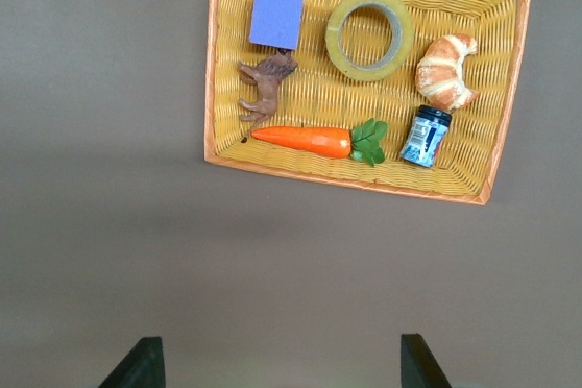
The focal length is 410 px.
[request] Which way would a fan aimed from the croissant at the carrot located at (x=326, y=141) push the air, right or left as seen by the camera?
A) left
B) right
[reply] A) left
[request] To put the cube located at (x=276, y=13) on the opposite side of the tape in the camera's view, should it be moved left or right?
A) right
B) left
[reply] A) right
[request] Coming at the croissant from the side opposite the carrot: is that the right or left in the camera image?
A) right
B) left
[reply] A) right
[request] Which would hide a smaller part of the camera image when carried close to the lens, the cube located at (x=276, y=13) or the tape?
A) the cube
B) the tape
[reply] A) the cube
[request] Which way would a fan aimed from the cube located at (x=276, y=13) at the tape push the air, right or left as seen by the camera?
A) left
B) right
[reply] B) right
